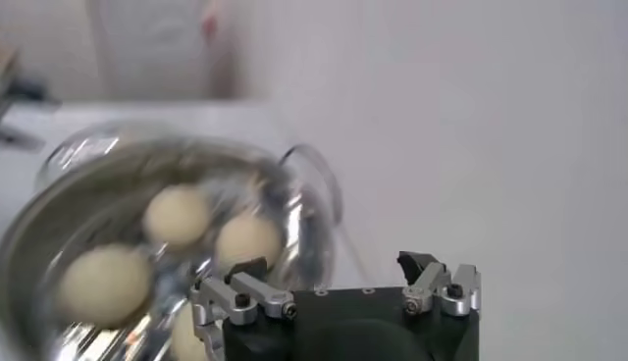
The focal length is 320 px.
Measured from the camera, the spot at column 40, row 307 is thirty centimetres away.
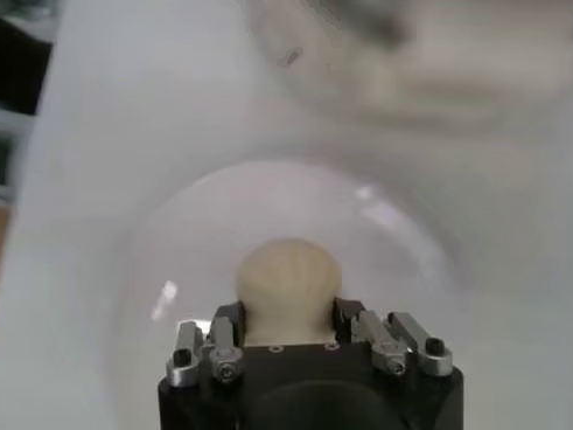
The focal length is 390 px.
Measured from the camera, the spot at column 425, row 325 is thirty-seven centimetres away.
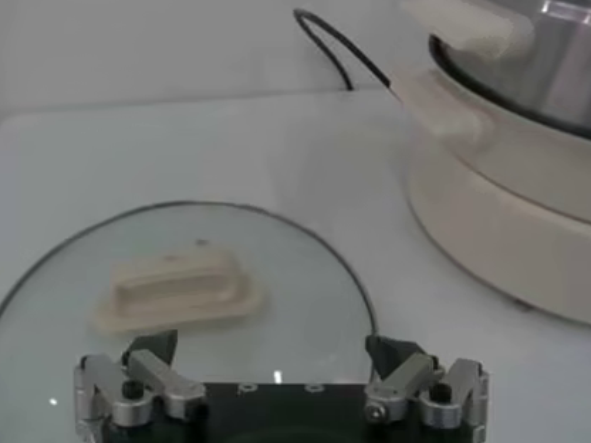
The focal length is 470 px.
Measured from the camera, the spot at column 485, row 203 is thirty-seven centimetres away.
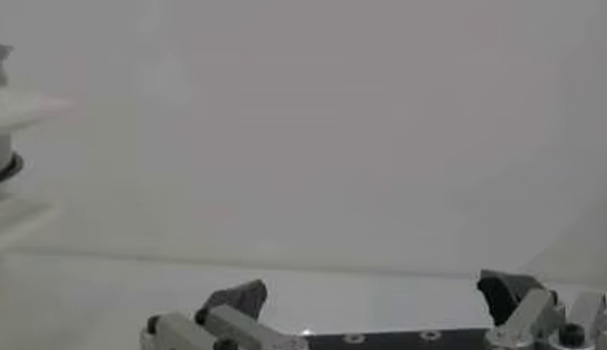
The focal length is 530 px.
Measured from the camera, the spot at column 142, row 138 is fifty-seven centimetres away.
